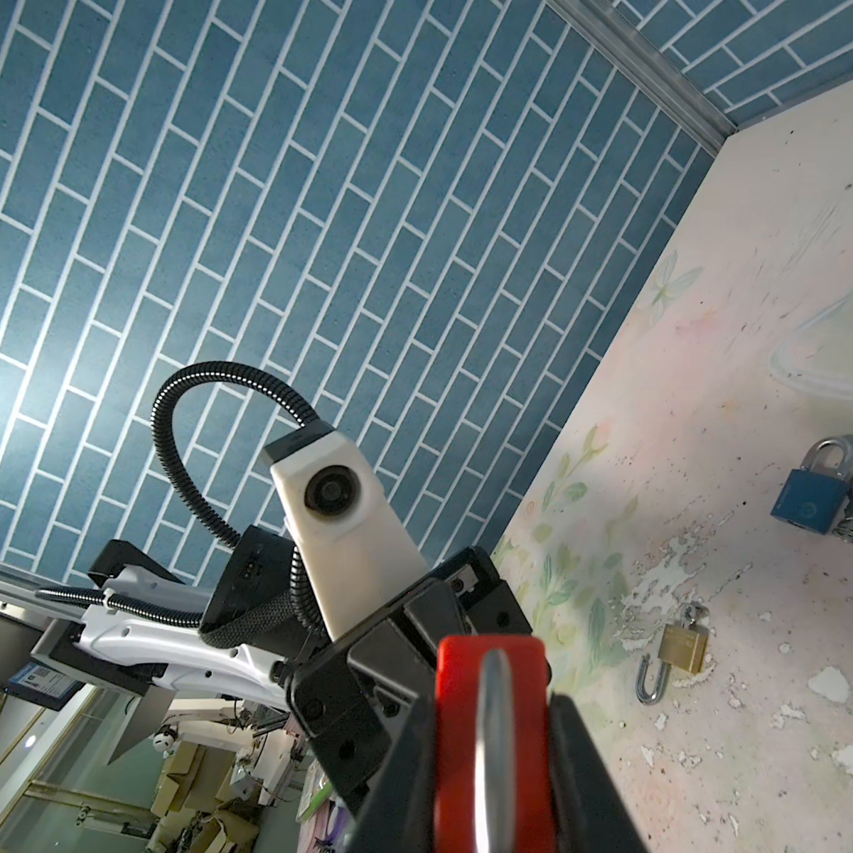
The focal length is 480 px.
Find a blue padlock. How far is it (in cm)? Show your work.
Pixel: (813, 495)
Edge pixels: (800, 526), (844, 436)
Apparent span = √((844 - 800)² + (526 - 436)²) = 100 px
Actual span ≈ 6.6 cm
Distance from the camera = focal length × actual span / apparent span = 480 × 6.6 / 100 = 31.7 cm
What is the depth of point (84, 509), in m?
0.69
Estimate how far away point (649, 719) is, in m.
0.37
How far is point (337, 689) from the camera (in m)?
0.19
